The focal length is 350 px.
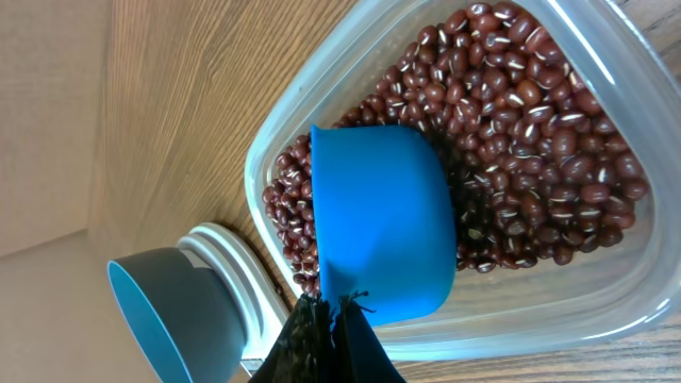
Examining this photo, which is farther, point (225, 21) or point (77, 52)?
point (77, 52)

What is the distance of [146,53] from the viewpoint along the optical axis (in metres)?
0.349

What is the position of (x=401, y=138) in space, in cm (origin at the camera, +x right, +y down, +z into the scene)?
(2.3, -1.8, 12.4)

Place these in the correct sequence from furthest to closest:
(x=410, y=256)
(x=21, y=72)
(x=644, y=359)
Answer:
(x=21, y=72), (x=644, y=359), (x=410, y=256)

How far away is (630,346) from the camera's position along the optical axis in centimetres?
15.2

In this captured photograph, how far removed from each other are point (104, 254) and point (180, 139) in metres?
0.698

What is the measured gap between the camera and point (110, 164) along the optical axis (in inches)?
22.32

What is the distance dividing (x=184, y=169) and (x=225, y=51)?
6.65 inches

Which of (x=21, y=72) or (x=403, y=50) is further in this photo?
(x=21, y=72)

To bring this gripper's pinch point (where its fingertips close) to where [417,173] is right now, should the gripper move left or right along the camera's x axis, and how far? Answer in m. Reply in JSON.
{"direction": "right", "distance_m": 0.027}

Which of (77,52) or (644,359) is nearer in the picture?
(644,359)

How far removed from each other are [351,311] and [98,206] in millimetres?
830

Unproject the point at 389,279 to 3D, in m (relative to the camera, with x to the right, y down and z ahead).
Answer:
(0.016, 0.028, 0.107)

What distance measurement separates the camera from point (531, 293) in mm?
118

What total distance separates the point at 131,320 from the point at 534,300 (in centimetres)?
41.0

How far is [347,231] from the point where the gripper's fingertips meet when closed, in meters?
0.025

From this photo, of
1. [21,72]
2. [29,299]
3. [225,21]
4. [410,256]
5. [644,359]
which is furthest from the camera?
[29,299]

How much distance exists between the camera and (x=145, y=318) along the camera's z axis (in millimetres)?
384

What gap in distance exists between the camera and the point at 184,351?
0.876 ft

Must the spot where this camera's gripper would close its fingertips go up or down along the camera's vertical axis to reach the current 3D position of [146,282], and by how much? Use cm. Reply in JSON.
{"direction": "down", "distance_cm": 4.0}

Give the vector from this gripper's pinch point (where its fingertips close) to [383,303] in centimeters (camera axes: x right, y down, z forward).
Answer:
(1.5, 0.1, 1.5)

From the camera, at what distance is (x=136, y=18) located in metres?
0.338

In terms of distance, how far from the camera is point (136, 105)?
41.0 centimetres

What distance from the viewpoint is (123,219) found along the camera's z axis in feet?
2.068

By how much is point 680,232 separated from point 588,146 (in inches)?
1.24

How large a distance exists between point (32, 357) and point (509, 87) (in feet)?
3.694

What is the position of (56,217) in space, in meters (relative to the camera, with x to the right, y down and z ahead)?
(-0.638, 0.063, 0.777)
